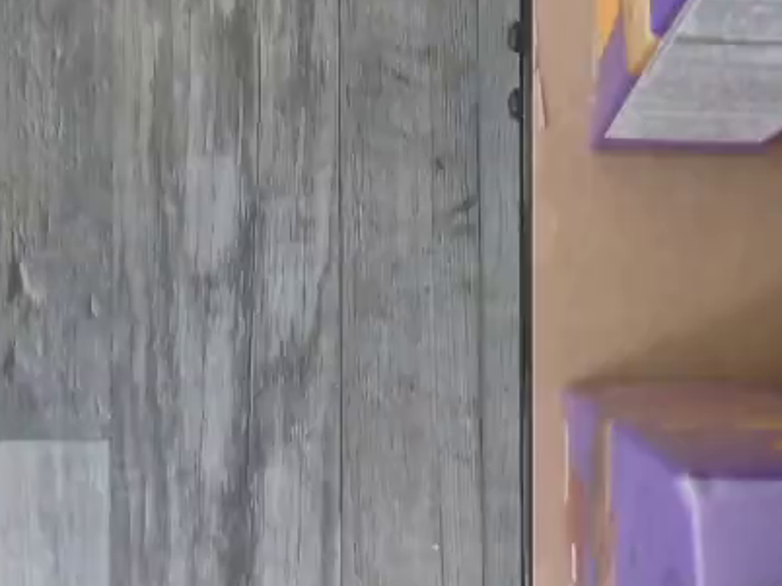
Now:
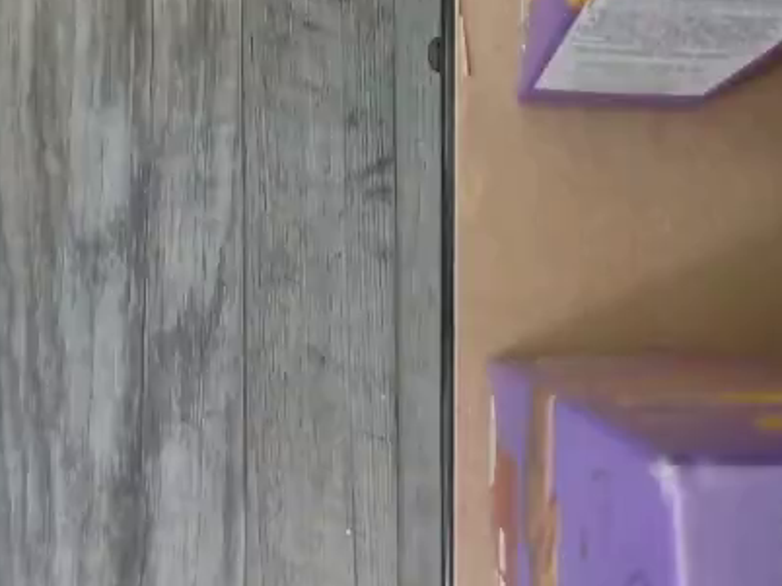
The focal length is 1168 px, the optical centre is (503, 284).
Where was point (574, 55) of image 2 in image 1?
[638, 111]
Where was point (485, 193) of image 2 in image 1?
[560, 233]
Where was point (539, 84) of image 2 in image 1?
[609, 134]
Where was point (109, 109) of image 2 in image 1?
[220, 157]
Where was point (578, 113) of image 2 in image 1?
[647, 158]
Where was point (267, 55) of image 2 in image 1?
[362, 105]
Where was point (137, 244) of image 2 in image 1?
[244, 279]
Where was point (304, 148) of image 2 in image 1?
[395, 190]
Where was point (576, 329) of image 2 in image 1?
[646, 360]
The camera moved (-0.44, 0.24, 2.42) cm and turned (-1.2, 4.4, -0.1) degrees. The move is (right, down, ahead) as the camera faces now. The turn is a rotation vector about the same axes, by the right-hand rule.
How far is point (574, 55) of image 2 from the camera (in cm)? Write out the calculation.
In image 1: (638, 111)
Lens distortion: small
With the camera's turn undone = (638, 111) rotated by (1.2, -4.4, 0.1) degrees = (548, 87)
Disparity in y = 87 − 55 = 32 px
Pixels from centre = 87 − 284 = -197 px
Depth = (focal length × move down − pixels from centre × move ahead) ÷ disparity = (1168 × 0.24 − (-197) × 2.42) ÷ 32 = (280.32 − (-476.74)) ÷ 32 = 757.06 ÷ 32 = 23.7 cm
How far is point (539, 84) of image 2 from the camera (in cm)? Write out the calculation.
In image 1: (609, 134)
Lens distortion: small
With the camera's turn undone = (609, 134) rotated by (1.2, -4.4, 0.1) degrees = (519, 110)
Disparity in y = 110 − 84 = 26 px
Pixels from centre = 110 − 284 = -174 px
Depth = (focal length × move down − pixels from centre × move ahead) ÷ disparity = (1168 × 0.24 − (-174) × 2.42) ÷ 26 = (280.32 − (-421.08)) ÷ 26 = 701.4 ÷ 26 = 27.0 cm
